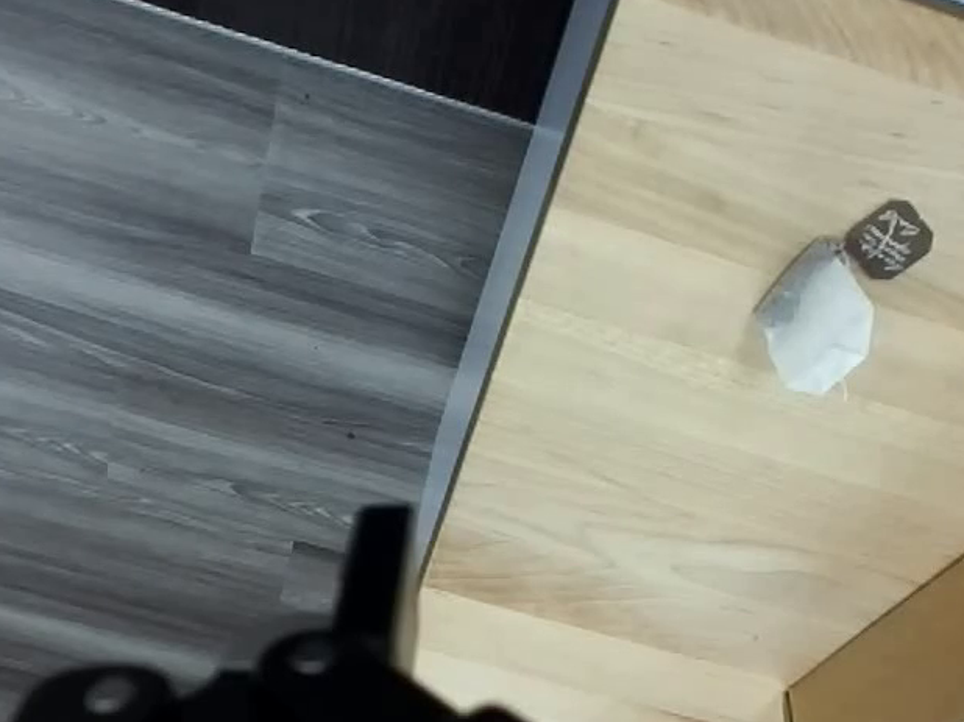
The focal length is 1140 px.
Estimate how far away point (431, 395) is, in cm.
153.7
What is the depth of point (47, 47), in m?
1.294
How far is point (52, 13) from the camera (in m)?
1.272
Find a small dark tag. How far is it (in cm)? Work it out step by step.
Position in the image: (889, 239)
Edges: (857, 264), (920, 217)
Span in the image = sqrt((920 - 857)^2 + (264 - 217)^2) = 79 px
Real span: about 2.9 cm
Distance from the camera = focal length * real span / span in the image = 1140 * 2.9 / 79 = 41.8 cm
